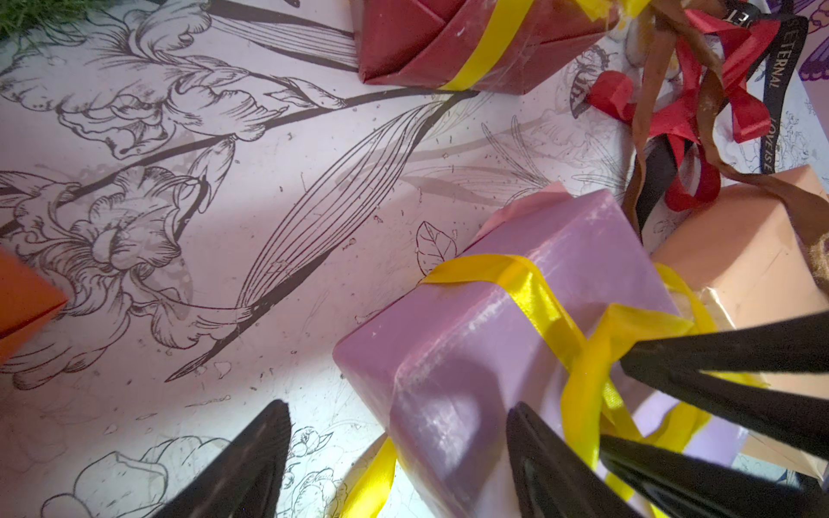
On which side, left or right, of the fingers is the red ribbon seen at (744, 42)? right
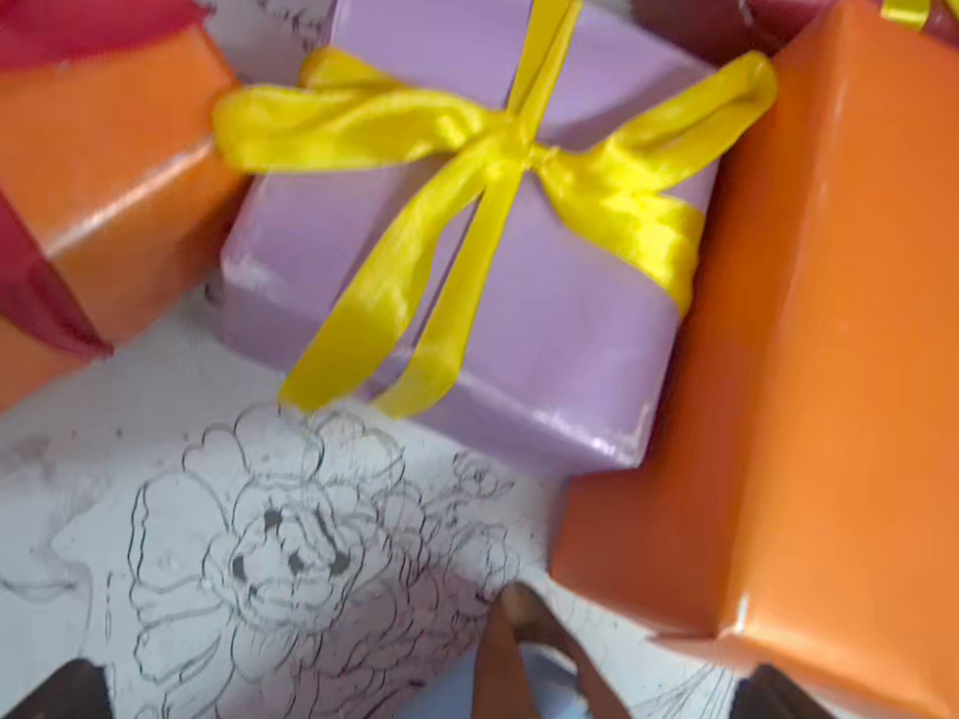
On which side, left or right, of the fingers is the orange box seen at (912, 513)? right
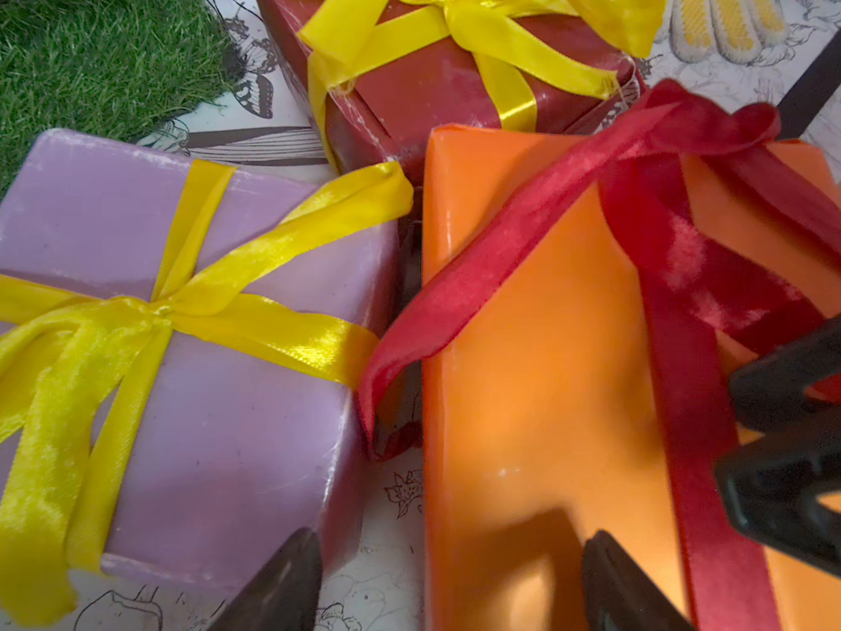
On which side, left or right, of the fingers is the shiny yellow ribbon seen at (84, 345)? left
